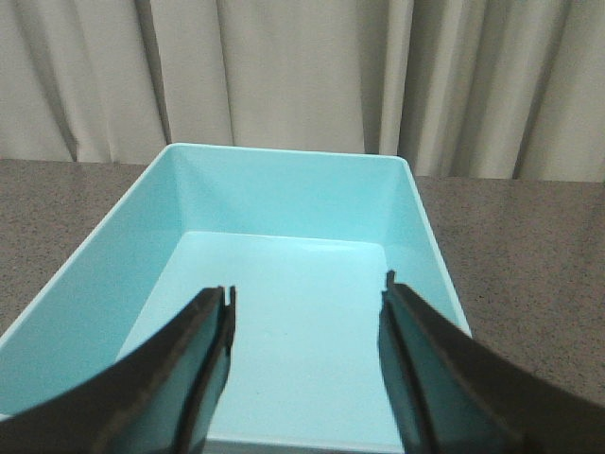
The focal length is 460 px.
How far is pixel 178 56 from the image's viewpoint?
0.58 metres

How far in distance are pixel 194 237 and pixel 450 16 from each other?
1.349 ft

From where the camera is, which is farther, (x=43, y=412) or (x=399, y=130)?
(x=399, y=130)

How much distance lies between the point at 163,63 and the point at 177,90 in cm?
3.6

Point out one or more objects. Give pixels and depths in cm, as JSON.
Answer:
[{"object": "blue box", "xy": [284, 312], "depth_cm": 40.1}]

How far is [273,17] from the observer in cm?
57.5

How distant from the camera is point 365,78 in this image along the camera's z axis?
623mm

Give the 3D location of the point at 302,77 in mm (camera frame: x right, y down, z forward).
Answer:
(-1, -168, 606)

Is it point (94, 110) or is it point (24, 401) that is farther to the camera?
point (94, 110)

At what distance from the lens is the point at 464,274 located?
464mm

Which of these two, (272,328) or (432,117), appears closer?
(272,328)

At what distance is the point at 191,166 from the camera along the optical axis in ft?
1.55

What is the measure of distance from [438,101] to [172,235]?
0.39 metres

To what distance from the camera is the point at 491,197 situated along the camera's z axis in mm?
617

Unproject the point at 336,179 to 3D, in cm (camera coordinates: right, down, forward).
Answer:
(3.3, -2.7, 46.7)

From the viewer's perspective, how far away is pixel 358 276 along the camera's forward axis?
1.475ft

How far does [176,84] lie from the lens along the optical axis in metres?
0.59

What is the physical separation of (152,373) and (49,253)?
0.46m
